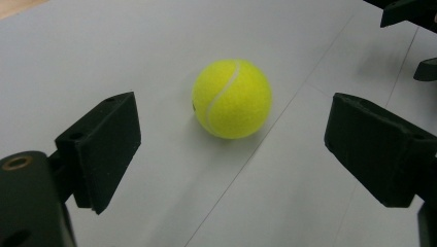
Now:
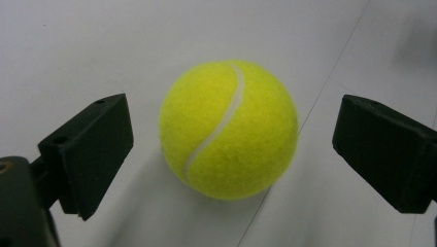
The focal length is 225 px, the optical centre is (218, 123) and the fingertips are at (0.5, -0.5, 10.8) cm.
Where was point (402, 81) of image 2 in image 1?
[361, 87]
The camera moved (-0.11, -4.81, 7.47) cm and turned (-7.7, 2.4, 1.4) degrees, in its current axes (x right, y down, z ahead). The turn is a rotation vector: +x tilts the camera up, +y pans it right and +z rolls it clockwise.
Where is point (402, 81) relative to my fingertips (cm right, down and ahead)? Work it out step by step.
In image 1: (361, 87)
Lens distortion: small
Without the rotation = (361, 87) rotated by (7.7, -2.4, -1.4) degrees = (351, 53)
Parallax in x = 351 − 402 = -51 px
Pixels from centre = 351 − 218 = 133 px
Depth = (focal length × move right − pixels from centre × move ahead) ÷ parallax = (225 × (-0.11) − 133 × 7.47) ÷ (-51) = (-24.75 − 993.51) ÷ (-51) = -1018.26 ÷ (-51) = 20.0 cm
Right of the camera ≈ 16.6 cm
Down from the camera ≈ -3.8 cm
From the fingertips = (right, down, depth) − fingertips = (16.6, -3.8, 20.0) − (0.5, -0.5, 10.8) = (16.1, -3.3, 9.2) cm
Between the fingers? no
